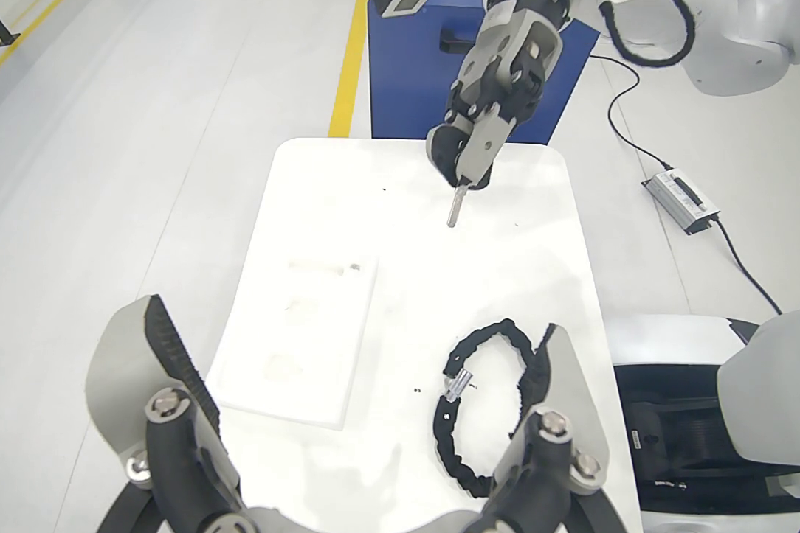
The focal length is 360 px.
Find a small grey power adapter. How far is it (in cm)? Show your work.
Pixel: (669, 187)
Edge pixels: (659, 173), (708, 227)
Apparent span = sqrt((708 - 659)^2 + (227 - 173)^2) = 73 px
True span: about 28.7 cm
Depth = focal length * true span / apparent span = 360 * 28.7 / 73 = 141.5 cm
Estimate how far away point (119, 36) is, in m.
2.180
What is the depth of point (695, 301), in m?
1.221
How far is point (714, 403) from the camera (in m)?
0.734
